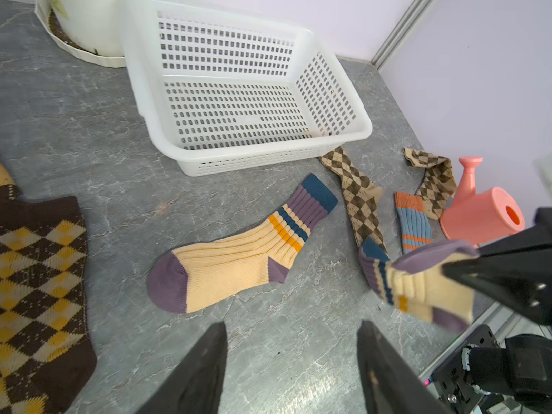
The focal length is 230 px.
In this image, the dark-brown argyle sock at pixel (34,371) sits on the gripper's left.
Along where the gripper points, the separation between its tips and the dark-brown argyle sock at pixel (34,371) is 63 mm.
